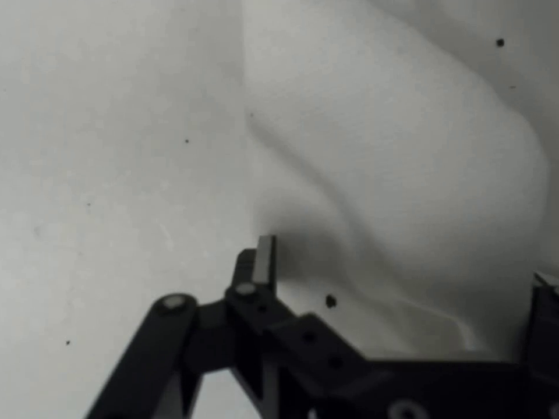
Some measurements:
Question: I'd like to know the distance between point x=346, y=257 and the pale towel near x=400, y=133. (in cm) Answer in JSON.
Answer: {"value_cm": 5.4}

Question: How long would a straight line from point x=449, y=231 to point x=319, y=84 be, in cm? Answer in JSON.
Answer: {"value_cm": 6.6}

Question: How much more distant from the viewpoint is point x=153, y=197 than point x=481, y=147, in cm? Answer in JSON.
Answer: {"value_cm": 6.7}

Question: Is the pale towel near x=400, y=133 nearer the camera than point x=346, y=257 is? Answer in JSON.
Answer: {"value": true}

